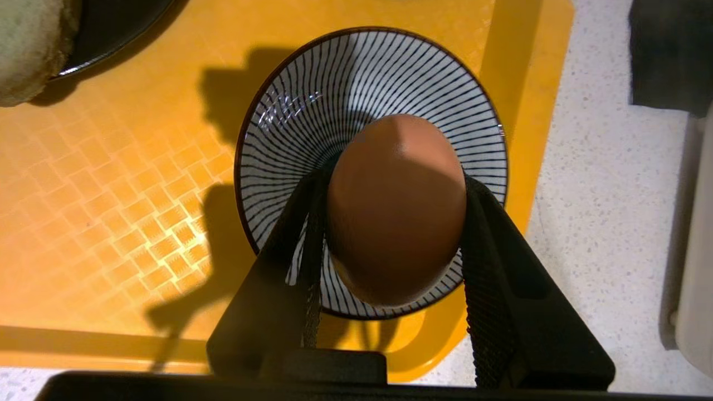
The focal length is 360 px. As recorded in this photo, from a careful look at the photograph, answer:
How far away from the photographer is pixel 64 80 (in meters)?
0.15

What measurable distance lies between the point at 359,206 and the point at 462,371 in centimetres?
17.4

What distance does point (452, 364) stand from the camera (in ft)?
0.73

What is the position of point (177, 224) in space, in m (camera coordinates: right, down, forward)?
(-0.087, 0.011, 0.174)

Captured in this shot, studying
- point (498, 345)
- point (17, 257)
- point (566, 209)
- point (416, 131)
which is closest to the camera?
point (498, 345)

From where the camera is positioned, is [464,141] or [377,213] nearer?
[377,213]

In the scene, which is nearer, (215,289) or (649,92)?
(215,289)

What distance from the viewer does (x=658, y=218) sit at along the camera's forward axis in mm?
288

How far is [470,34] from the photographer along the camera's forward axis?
21.7 cm

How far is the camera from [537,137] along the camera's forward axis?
8.12 inches

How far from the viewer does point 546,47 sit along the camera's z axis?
0.669ft

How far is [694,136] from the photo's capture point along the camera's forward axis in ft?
0.97

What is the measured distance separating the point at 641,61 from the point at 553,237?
153 mm

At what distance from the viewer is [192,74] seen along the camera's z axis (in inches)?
6.75

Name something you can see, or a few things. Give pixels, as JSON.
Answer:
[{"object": "striped bowl", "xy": [312, 106]}]

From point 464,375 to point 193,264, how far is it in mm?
176

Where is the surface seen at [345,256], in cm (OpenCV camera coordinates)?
(-0.4, 1.7, 11.0)

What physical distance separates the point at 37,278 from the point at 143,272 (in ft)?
0.13
